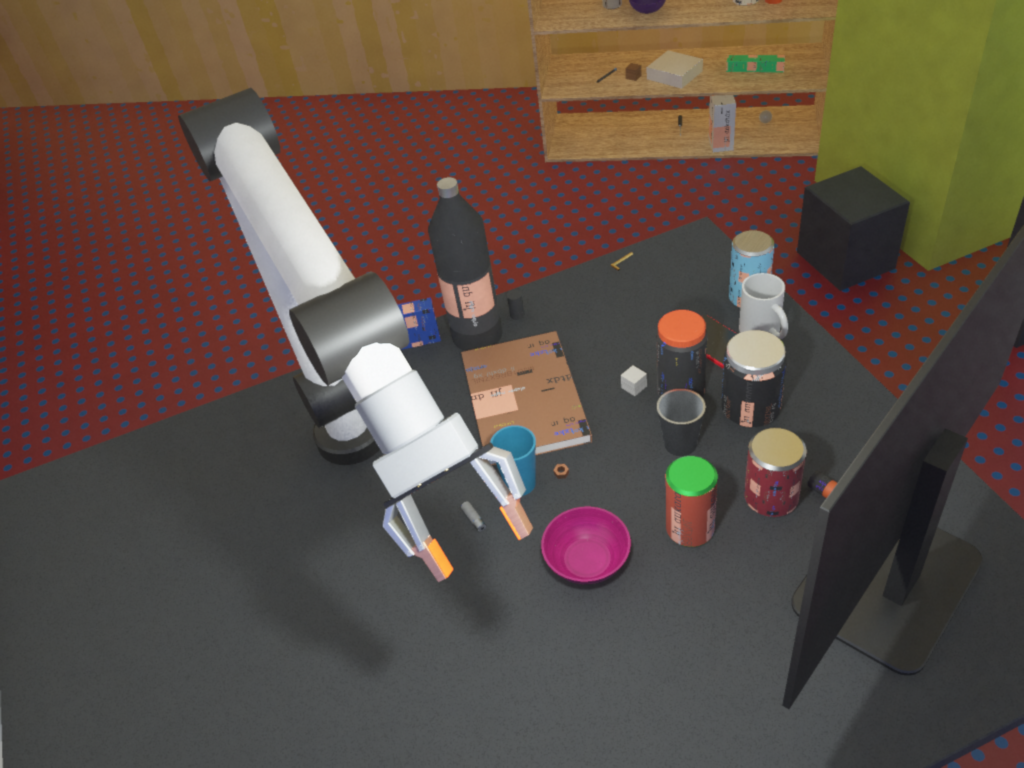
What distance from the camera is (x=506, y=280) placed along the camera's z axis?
2.790 meters

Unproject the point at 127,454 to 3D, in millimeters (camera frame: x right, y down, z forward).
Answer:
(-627, 115, 1533)

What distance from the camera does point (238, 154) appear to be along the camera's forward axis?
3.593 feet

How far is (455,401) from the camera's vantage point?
1.526 m

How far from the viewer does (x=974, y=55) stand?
216.4 centimetres

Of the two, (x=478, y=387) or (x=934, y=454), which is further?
(x=478, y=387)

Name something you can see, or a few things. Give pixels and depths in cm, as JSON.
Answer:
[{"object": "mug", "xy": [763, 309], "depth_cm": 148.5}, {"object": "battery", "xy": [473, 516], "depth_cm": 134.4}]

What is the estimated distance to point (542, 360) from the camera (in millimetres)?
1541

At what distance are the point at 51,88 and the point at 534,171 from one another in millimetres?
2162

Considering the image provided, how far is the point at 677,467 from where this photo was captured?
1226 millimetres

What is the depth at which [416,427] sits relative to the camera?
0.942 meters

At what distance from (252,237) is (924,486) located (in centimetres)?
86.4

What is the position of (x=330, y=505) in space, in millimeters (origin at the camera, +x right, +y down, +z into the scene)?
(-272, 182, 1408)

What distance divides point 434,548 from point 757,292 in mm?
801

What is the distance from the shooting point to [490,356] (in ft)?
5.126

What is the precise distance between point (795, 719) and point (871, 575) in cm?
19.9

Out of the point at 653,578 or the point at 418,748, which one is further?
the point at 653,578

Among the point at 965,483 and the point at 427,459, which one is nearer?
the point at 427,459
